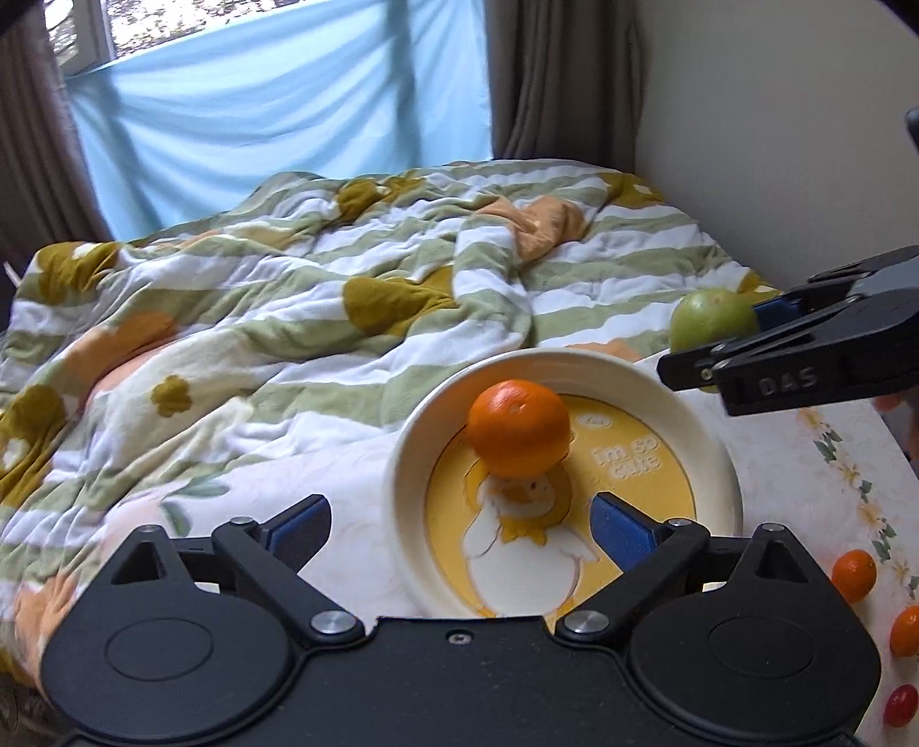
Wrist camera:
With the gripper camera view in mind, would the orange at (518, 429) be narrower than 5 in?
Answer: yes
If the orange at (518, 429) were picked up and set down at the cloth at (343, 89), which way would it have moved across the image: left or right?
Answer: left
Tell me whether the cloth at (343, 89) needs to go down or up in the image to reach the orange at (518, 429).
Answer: down
